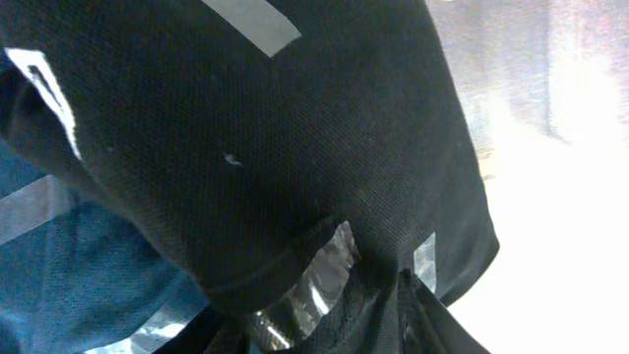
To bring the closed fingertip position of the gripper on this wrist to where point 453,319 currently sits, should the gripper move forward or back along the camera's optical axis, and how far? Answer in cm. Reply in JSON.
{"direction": "back", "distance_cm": 2.8}

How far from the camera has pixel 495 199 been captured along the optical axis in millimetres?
187

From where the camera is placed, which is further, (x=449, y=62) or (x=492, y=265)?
(x=492, y=265)

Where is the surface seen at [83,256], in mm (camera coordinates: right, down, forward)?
(-80, 28, 110)

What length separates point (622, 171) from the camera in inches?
7.34

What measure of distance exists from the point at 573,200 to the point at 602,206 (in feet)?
0.069

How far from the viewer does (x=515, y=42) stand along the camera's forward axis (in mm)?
157

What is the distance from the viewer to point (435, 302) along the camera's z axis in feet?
0.241

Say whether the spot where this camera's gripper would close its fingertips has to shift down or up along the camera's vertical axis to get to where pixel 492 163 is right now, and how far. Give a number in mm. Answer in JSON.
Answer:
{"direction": "up", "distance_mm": 42}

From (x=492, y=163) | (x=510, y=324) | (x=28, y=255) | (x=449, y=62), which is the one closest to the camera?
(x=28, y=255)

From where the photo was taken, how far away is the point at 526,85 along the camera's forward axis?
165 millimetres

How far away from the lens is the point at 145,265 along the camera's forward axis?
0.114 metres

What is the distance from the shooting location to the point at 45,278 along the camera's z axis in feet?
0.353

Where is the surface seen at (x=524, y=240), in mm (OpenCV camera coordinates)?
(134, 41, 199)

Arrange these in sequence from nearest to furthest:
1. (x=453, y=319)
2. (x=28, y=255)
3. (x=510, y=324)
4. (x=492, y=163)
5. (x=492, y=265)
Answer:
(x=453, y=319), (x=28, y=255), (x=492, y=163), (x=492, y=265), (x=510, y=324)

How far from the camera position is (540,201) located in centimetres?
19.0

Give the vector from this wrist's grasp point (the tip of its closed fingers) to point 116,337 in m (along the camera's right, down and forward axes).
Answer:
(-0.071, 0.024, 0.020)

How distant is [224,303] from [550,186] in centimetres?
19.8

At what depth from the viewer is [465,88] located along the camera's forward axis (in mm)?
164

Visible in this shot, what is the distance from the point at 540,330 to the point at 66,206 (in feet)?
0.969

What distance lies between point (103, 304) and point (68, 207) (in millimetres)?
36

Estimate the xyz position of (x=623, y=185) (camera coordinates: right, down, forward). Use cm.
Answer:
(18.7, 0.6, 19.0)

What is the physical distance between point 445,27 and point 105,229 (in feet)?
0.556

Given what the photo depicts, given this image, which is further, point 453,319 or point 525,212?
point 525,212

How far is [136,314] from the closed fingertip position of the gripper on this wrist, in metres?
0.069

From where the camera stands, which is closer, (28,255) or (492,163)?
(28,255)

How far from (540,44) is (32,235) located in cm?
23.2
